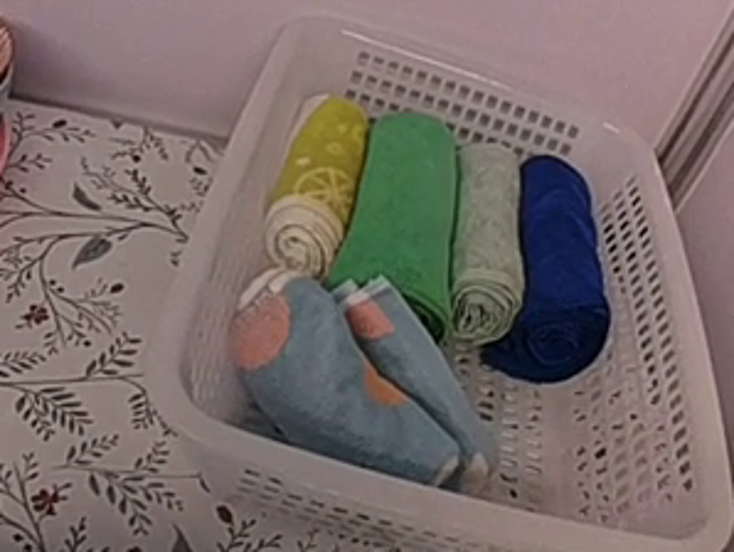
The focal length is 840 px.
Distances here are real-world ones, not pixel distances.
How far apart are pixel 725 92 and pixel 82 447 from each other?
1.663 feet

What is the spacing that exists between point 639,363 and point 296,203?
0.21 metres

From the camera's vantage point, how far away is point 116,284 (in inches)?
18.34

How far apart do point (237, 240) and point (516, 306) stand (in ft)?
0.55

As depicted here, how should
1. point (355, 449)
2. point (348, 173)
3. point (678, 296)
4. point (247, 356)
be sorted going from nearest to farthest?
1. point (355, 449)
2. point (247, 356)
3. point (678, 296)
4. point (348, 173)

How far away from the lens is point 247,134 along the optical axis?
1.402ft

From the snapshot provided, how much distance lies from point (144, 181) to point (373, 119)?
162 millimetres

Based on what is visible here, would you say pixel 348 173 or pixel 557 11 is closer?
pixel 348 173

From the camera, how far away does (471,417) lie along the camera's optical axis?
16.90 inches

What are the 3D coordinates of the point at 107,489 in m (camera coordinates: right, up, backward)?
(-0.121, -0.103, -0.378)

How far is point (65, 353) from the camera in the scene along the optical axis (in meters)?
0.42

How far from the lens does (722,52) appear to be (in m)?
0.58

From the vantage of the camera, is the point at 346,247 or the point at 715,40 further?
the point at 715,40

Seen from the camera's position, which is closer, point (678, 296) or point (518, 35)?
point (678, 296)

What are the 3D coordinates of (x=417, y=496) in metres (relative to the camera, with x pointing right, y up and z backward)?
(0.019, -0.082, -0.307)

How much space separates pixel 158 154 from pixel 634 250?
0.32 metres

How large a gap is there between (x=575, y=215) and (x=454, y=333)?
0.11 metres

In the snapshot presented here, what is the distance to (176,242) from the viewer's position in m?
0.50

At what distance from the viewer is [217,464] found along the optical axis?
350mm

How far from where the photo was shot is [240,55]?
566 millimetres

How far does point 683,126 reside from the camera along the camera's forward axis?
62.5 cm

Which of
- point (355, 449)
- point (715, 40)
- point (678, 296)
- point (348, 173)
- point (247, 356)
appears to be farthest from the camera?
point (715, 40)

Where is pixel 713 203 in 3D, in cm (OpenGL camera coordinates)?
(27.1, 5.2, -61.9)
